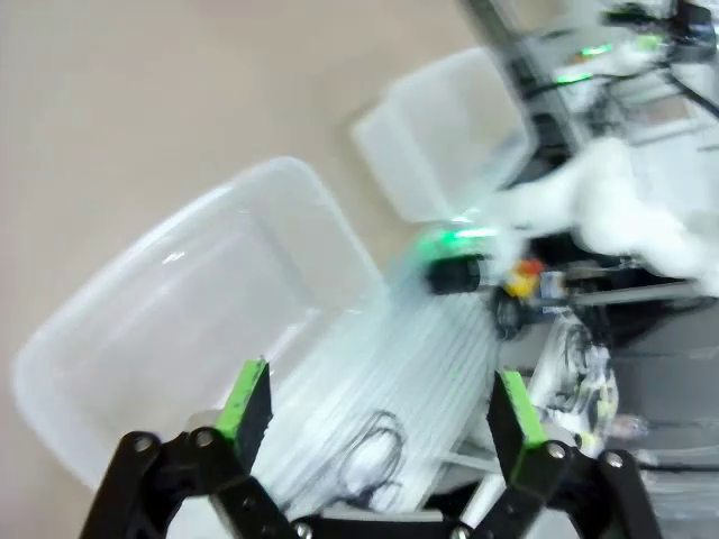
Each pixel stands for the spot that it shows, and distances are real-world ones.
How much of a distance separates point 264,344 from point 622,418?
1308mm

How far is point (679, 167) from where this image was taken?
1.616 metres

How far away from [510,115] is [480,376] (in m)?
0.623

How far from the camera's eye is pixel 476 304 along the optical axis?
937 millimetres

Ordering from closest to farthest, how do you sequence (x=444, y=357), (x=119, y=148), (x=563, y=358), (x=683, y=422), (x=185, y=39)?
(x=119, y=148)
(x=185, y=39)
(x=444, y=357)
(x=563, y=358)
(x=683, y=422)

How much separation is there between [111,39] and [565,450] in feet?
1.755

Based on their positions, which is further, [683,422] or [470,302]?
[683,422]

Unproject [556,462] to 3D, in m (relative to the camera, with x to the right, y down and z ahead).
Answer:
(0.050, 0.048, 0.089)

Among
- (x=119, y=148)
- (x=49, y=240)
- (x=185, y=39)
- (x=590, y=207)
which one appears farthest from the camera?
(x=590, y=207)

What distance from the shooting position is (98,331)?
0.333 metres

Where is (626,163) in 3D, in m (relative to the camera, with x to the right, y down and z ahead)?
(0.538, -0.227, 0.679)

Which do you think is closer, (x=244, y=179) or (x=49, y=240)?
(x=49, y=240)

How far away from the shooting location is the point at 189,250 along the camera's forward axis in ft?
1.318

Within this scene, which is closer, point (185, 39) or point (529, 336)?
point (185, 39)

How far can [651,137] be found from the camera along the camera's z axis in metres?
1.697

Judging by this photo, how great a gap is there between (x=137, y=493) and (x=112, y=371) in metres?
0.325

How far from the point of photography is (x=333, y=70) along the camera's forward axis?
54.5 cm

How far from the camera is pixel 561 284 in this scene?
3.477ft

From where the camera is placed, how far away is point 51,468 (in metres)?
0.277

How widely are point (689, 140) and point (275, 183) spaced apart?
7.220 ft

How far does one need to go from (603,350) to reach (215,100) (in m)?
1.279

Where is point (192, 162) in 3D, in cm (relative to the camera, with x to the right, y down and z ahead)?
(-18.4, -12.4, 41.0)

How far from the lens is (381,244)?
0.570m
